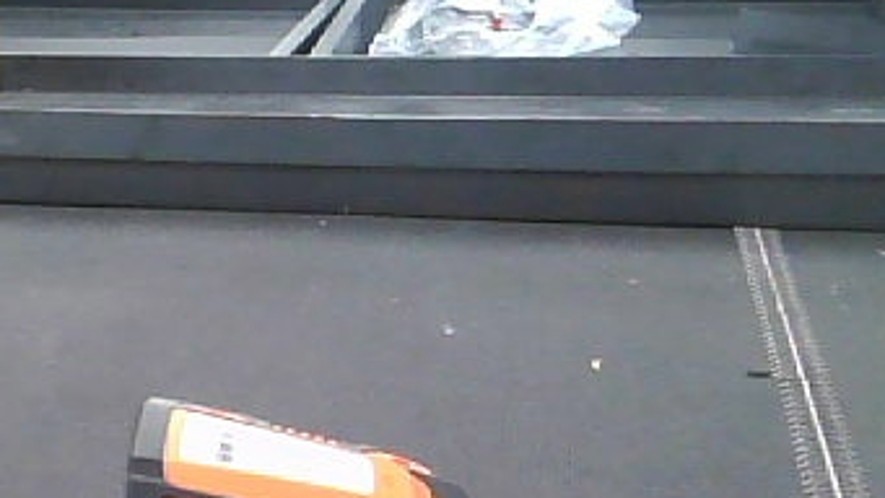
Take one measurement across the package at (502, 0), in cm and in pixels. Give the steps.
True size ≈ 29.2 cm
Endpoints: (408, 0), (631, 0)
Size in the image = 631 - 408 = 223 px
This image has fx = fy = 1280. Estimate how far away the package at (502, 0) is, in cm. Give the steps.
Distance from the camera = focal length × true size / size in the image = 1280 × 29.2 / 223 = 167.6 cm
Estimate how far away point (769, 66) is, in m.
1.131
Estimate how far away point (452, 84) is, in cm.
118.7
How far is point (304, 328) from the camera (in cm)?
81.4
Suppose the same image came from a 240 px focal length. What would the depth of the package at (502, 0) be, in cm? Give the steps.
Distance from the camera = focal length × true size / size in the image = 240 × 29.2 / 223 = 31.4 cm
